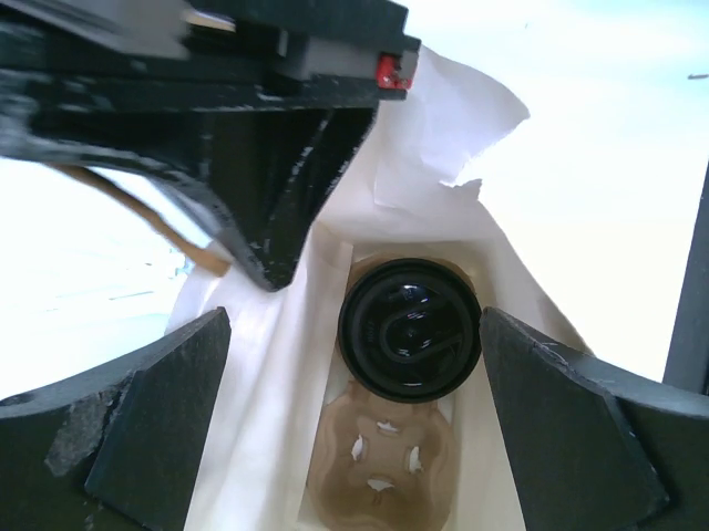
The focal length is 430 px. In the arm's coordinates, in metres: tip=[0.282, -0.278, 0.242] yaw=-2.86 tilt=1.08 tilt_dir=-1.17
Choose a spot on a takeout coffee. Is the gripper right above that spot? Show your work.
Takeout coffee: pixel (410, 330)
Where the gripper would land: (397, 332)
Offset right in the picture ~ 0.008 m
Offset up in the picture ~ 0.002 m
Picture right, in the arm's axes = (cos(yaw), sin(yaw)) = (cos(-2.86), sin(-2.86)) = (-0.961, -0.278)
Picture up, in the arm's axes = (-sin(yaw), cos(yaw)) = (0.278, -0.961)
Move = offset right * picture right + offset up * picture up = 0.008 * (-0.961, -0.278) + 0.002 * (0.278, -0.961) = (-0.007, -0.004) m
Goal = tip + move = (0.282, -0.278) + (-0.007, -0.004) = (0.275, -0.282) m
Length of the move = sqrt((-0.007)**2 + (-0.004)**2) = 0.008 m
Lined up (within 0.02 m)? 0.008 < 0.02, so yes
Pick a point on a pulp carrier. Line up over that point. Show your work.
Pulp carrier: pixel (382, 475)
Where the gripper would land: (397, 332)
Offset right in the picture ~ -0.028 m
Offset up in the picture ~ -0.107 m
Picture right, in the arm's axes = (cos(yaw), sin(yaw)) = (cos(-2.86), sin(-2.86)) = (-0.961, -0.278)
Picture up, in the arm's axes = (-sin(yaw), cos(yaw)) = (0.278, -0.961)
Move = offset right * picture right + offset up * picture up = -0.028 * (-0.961, -0.278) + (-0.107) * (0.278, -0.961) = (-0.003, 0.111) m
Goal = tip + move = (0.282, -0.278) + (-0.003, 0.111) = (0.279, -0.167) m
Length of the move = sqrt((-0.003)**2 + 0.111**2) = 0.111 m
Lined up before the move (within 0.02 m)? 0.111 >= 0.02, so no
